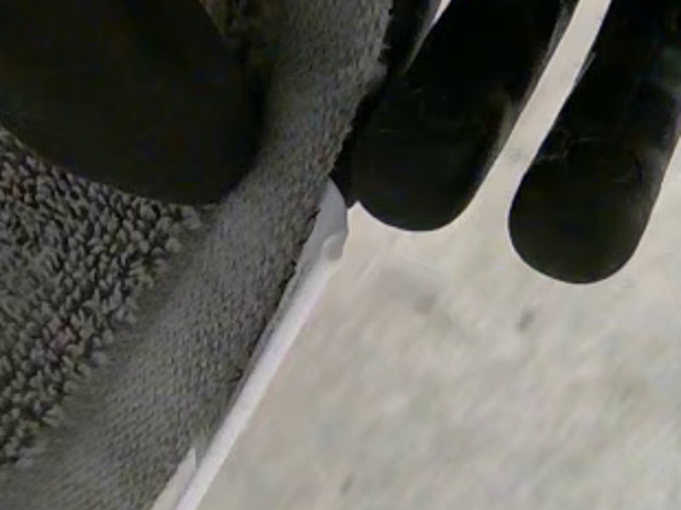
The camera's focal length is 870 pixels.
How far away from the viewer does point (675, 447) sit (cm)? Approx. 53.8 centimeters.
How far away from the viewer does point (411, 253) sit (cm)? Approx. 55.8 centimeters.
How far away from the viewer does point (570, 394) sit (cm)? Approx. 54.4 centimeters.
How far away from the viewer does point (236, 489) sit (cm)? Approx. 55.0 centimeters.
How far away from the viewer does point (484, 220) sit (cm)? Approx. 56.0 centimeters.
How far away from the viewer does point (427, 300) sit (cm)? Approx. 55.4 centimeters.
